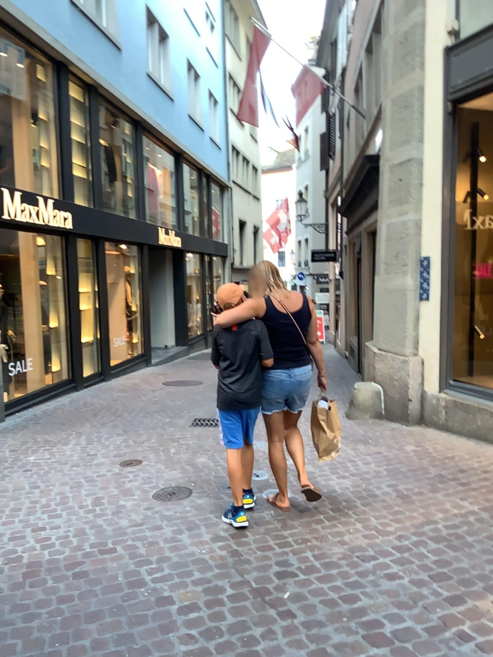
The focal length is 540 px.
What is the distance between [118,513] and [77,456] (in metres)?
1.41

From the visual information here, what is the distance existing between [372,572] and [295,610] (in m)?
0.51

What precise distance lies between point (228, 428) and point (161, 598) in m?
1.08

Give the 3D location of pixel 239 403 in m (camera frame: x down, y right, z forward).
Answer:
(0.50, -0.04, 3.34)

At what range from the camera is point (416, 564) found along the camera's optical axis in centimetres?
275

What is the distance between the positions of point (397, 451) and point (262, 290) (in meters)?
2.27

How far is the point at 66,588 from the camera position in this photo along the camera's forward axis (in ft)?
8.61

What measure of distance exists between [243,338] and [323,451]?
1026mm

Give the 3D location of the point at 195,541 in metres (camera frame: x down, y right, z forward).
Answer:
(1.26, -0.29, 3.11)

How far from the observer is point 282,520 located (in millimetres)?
3373

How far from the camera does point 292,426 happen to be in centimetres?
359

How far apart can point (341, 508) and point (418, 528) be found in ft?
1.76

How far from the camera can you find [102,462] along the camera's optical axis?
464cm

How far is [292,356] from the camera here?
3.39 m

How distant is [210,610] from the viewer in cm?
240

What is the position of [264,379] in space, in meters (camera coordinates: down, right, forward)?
(0.37, 0.12, 3.40)

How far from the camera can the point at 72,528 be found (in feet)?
10.9

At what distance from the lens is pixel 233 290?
11.1 feet
